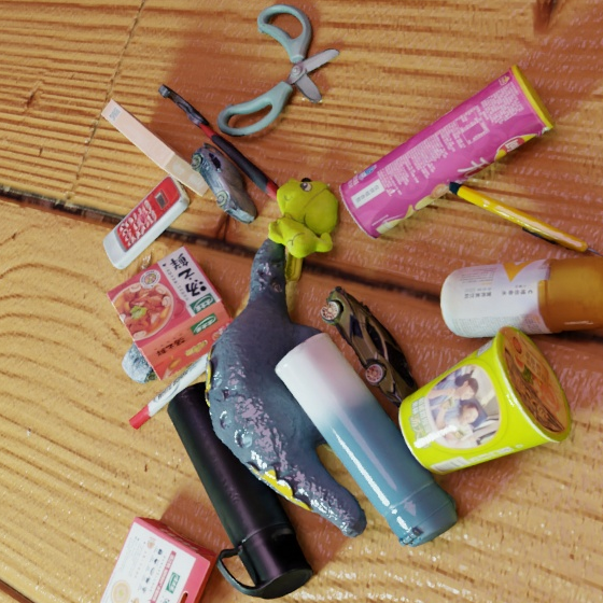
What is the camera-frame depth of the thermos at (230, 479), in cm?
104.5
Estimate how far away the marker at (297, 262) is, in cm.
112.3
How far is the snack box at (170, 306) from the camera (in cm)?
115.9
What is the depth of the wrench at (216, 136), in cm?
120.4
